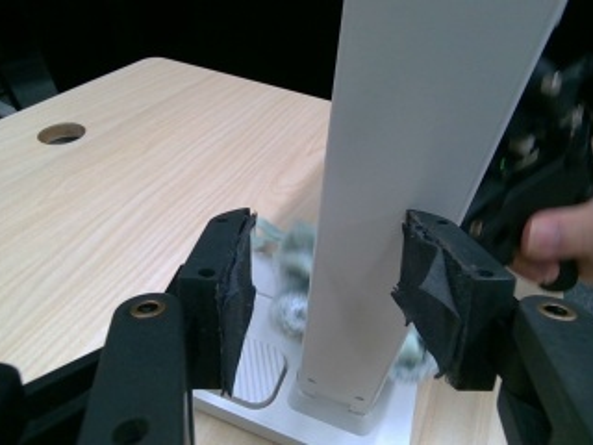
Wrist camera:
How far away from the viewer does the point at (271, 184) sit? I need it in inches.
15.9 inches.

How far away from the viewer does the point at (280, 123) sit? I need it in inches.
19.7 inches.

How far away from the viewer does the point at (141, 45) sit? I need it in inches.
51.6 inches.

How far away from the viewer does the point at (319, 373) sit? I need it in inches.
8.0 inches.

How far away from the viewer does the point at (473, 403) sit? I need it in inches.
9.7 inches.

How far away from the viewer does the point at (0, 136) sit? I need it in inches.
17.3 inches.

